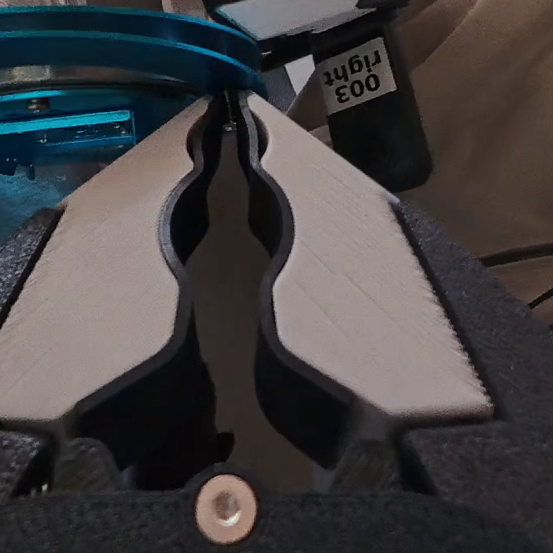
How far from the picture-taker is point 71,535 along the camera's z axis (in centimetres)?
5.5

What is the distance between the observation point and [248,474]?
0.233 m

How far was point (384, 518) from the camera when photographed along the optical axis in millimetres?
58

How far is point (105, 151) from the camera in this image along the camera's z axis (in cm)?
15.5

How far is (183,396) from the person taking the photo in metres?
0.077

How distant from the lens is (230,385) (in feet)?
0.806

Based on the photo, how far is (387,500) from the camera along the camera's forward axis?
59 millimetres

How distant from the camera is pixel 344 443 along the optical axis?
0.077m
